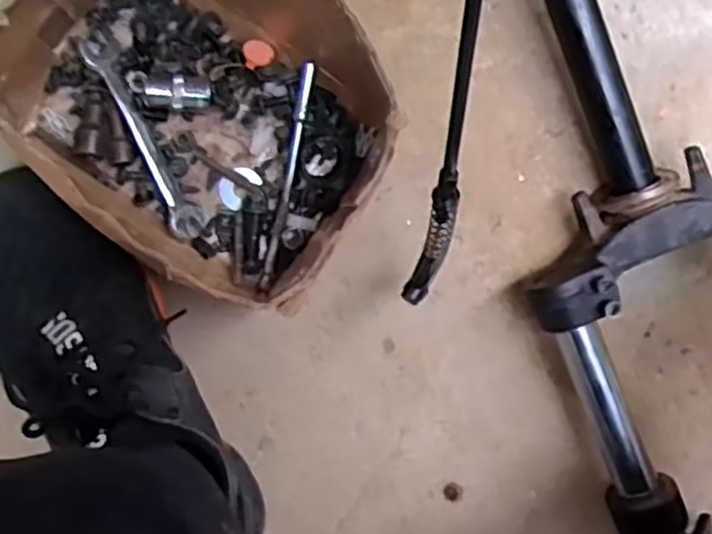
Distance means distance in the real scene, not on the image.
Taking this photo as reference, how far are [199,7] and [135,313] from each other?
0.192 metres

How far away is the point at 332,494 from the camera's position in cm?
48.2

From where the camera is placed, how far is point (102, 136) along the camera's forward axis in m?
0.432

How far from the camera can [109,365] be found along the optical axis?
0.372m

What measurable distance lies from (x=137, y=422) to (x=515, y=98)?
0.303 meters

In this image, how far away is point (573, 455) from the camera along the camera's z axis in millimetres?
499

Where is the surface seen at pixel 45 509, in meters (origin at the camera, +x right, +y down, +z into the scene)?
(-0.107, 0.083, 0.244)

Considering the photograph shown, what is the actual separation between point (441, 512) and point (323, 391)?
115 mm

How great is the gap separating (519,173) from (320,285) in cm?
14.6

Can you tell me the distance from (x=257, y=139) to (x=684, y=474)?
1.195 ft

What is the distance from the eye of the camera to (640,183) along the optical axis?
46.1 centimetres

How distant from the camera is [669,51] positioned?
487 mm

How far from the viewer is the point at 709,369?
0.517m

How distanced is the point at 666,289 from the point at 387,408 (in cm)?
20.7

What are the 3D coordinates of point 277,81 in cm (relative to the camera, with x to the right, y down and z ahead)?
(-4.7, -11.2, 43.7)

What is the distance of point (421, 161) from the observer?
473 mm

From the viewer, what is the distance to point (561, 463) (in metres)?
0.499

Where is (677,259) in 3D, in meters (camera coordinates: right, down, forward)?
(0.216, -0.005, 0.506)

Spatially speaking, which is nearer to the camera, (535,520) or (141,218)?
(141,218)
